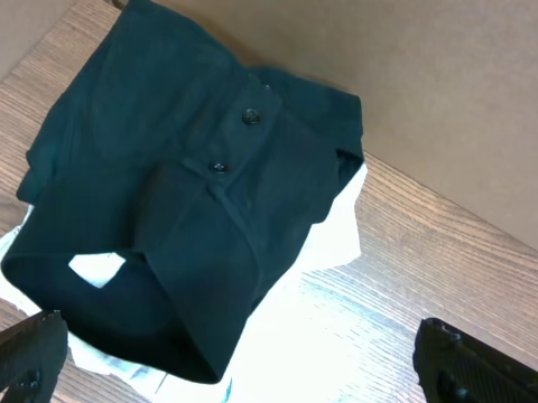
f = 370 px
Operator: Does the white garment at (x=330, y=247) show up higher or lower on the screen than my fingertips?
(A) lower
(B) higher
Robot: B
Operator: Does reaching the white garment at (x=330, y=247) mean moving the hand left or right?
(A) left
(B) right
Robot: B
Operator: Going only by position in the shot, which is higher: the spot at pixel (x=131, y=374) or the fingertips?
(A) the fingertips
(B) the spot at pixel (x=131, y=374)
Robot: A
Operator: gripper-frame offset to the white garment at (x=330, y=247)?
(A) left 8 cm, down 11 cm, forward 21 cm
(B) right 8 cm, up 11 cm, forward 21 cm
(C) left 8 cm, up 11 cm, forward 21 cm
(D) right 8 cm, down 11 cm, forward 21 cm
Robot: D
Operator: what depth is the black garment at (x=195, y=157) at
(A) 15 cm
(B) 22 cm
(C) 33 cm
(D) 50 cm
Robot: B
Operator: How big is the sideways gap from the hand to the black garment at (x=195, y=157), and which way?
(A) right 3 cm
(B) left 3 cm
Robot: B
